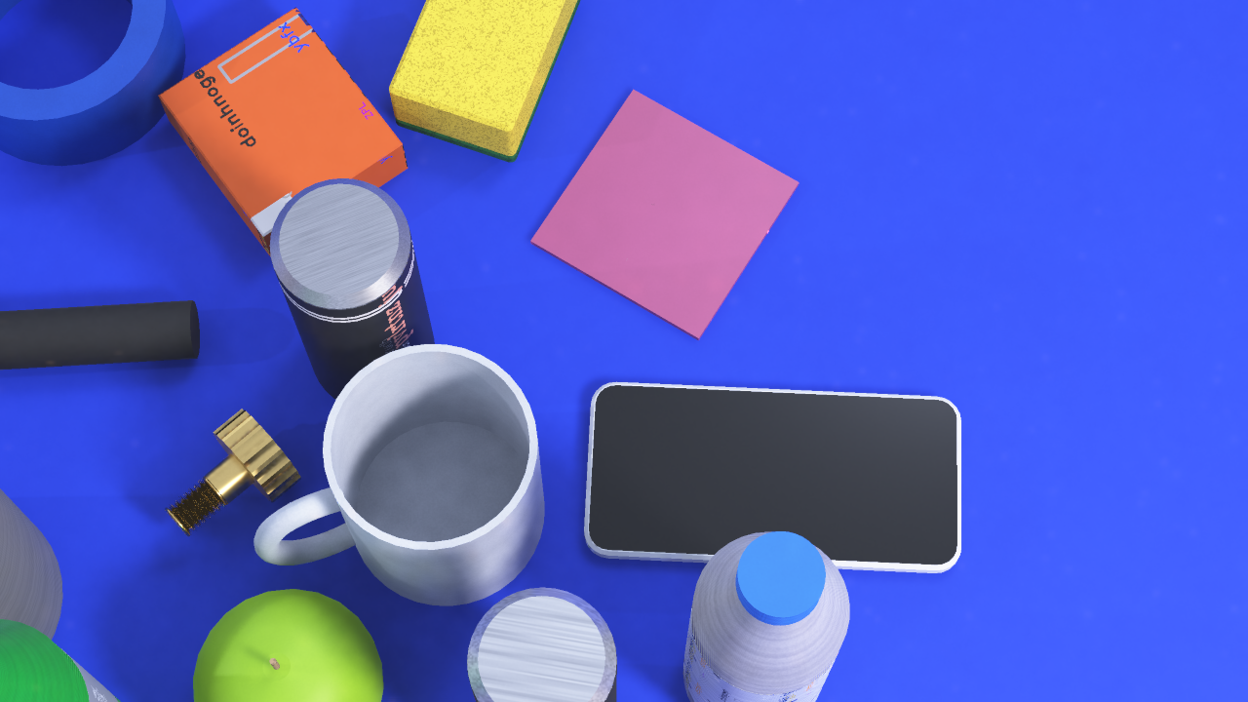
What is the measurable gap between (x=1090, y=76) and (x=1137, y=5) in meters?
0.043

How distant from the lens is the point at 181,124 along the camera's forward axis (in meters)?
0.987

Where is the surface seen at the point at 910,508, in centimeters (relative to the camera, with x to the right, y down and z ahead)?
(12.0, 6.6, 95.2)

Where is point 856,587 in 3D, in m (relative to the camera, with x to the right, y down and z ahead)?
(0.097, 0.098, 0.950)

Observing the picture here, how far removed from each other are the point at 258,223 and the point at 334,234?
12.6 centimetres

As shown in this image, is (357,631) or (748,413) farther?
(748,413)

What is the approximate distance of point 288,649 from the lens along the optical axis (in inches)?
34.30

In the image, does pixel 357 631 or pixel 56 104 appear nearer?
pixel 357 631

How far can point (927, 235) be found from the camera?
1.001 meters

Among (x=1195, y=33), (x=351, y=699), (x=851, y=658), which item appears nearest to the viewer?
(x=351, y=699)

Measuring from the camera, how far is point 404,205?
1.005 meters

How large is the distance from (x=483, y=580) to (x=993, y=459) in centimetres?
22.4

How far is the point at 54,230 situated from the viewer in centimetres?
100.0

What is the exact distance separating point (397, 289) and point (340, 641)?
0.139 m

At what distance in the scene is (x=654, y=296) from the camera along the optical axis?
3.242 ft

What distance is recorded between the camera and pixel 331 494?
2.874 ft

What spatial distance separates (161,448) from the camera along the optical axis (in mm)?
968
